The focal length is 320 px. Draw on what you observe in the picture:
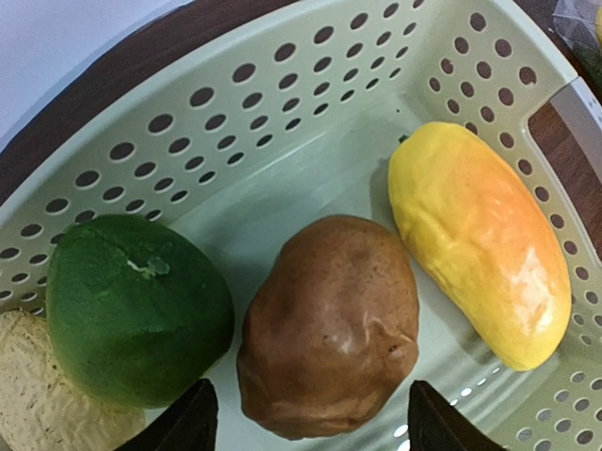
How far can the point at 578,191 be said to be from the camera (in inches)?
3.79

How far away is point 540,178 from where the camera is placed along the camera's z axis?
0.112m

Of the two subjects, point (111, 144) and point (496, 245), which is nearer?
point (111, 144)

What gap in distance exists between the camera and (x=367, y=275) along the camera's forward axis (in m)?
0.098

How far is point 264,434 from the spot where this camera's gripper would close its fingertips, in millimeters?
65

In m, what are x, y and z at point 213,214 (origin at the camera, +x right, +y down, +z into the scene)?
(-0.046, -0.010, 0.148)

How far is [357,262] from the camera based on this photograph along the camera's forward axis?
0.099 meters

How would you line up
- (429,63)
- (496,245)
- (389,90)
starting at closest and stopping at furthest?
(496,245)
(429,63)
(389,90)

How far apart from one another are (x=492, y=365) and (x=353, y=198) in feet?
0.382

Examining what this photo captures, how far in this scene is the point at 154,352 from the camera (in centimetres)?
8.0

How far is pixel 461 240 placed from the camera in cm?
10.4

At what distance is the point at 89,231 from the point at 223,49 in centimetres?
7.3

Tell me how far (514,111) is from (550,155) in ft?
0.079

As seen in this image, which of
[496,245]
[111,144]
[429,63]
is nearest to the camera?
[111,144]

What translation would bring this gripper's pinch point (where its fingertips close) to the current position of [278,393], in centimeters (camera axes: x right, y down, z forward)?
(-1.0, -0.4, -0.4)

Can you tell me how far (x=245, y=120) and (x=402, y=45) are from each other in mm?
76

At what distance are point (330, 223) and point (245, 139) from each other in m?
0.050

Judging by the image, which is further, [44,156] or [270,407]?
[44,156]

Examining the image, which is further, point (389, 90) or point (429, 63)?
point (389, 90)

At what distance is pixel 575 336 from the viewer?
0.415ft

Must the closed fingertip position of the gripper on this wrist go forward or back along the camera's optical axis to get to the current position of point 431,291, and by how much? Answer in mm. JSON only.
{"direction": "forward", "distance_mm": 52}

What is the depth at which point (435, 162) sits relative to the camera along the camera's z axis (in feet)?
0.358

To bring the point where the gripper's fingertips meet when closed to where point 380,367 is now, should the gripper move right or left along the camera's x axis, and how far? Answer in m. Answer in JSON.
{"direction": "right", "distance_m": 0.021}

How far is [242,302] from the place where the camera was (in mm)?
143

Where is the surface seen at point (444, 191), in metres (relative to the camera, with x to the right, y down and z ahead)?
(0.049, -0.016, 0.106)

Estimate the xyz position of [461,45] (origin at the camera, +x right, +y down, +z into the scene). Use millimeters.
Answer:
(65, -81, 108)

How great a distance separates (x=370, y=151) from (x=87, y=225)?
131 millimetres
